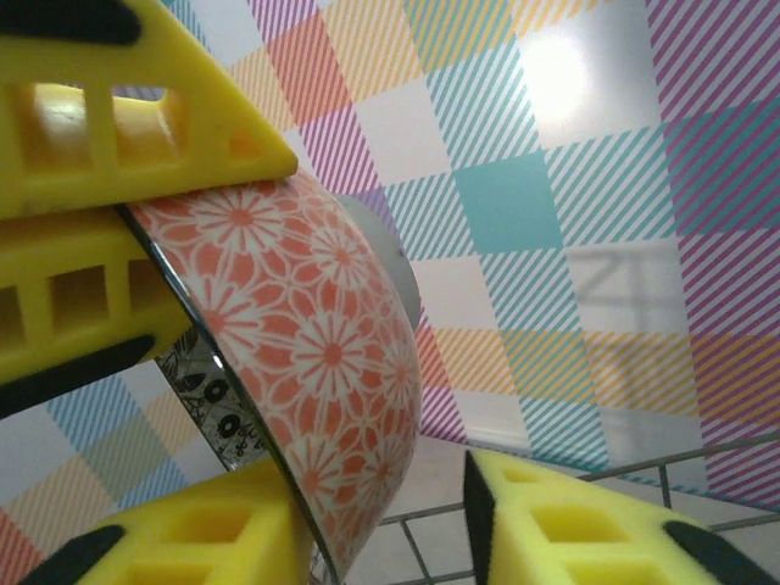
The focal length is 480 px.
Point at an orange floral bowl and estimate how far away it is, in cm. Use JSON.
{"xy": [274, 271], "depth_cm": 7.4}
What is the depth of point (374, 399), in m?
0.08
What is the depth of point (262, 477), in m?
0.08
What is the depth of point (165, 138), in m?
0.07
